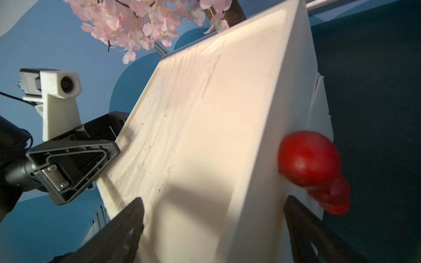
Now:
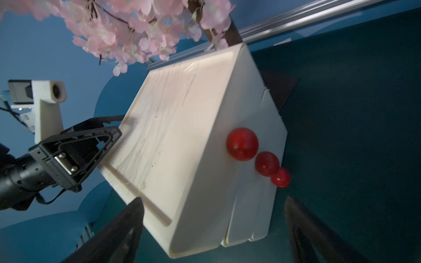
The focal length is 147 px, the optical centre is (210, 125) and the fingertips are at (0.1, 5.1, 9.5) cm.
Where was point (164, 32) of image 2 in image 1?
[164, 15]
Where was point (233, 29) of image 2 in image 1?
[237, 10]
